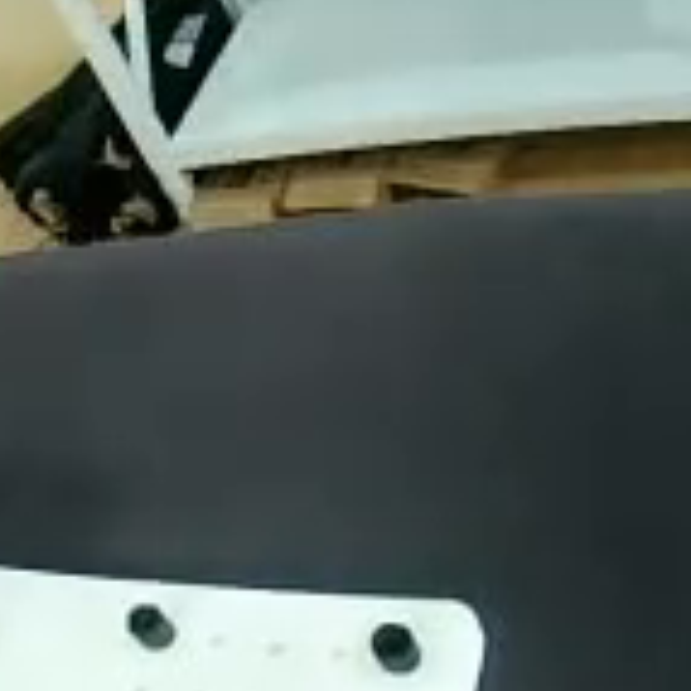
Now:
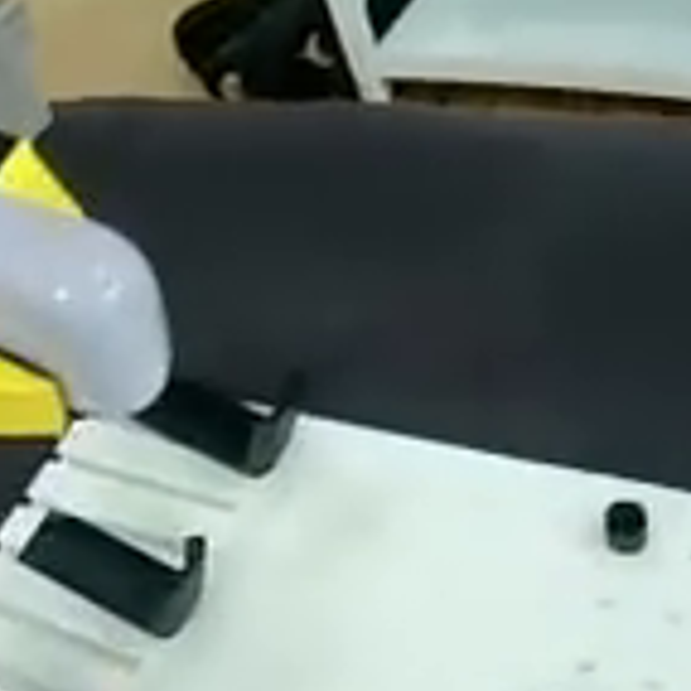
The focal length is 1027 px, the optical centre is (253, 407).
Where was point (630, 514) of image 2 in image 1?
[151, 615]
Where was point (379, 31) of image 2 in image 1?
[171, 125]
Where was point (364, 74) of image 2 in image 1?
[163, 169]
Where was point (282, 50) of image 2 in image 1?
[83, 160]
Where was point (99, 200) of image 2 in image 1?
out of view
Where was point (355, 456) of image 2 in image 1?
out of view
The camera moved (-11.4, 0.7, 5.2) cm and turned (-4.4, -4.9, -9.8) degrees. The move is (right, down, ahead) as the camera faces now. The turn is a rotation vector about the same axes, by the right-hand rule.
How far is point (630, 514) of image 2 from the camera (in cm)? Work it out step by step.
Match in image 1: (151, 615)
Lens distortion: too large to triangulate
Depth by eye ≈ 26.1 cm
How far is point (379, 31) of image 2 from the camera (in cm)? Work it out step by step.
Match in image 1: (171, 125)
Lens distortion: too large to triangulate
Depth by eye ≈ 168.6 cm
